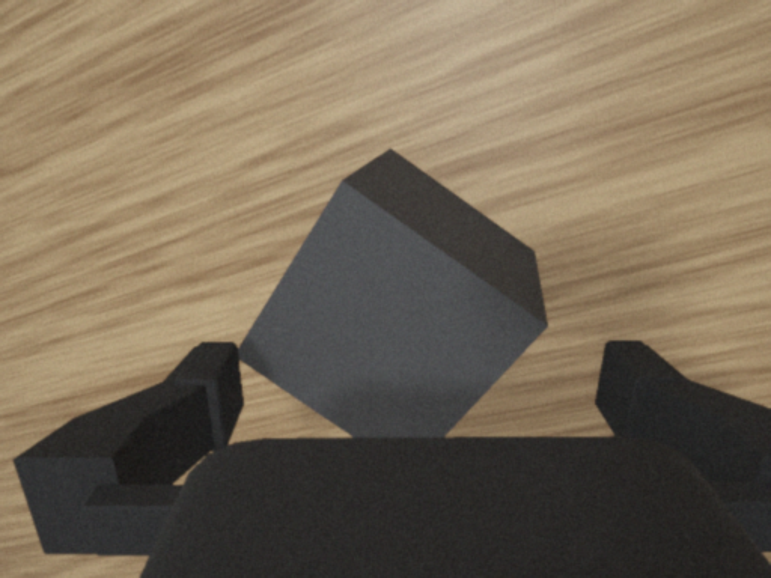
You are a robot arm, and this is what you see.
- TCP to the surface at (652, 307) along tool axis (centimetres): 4
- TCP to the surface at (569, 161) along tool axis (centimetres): 5
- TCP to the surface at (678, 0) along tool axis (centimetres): 5
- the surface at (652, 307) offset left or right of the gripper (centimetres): right: 8
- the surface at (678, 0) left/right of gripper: right
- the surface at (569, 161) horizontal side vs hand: right
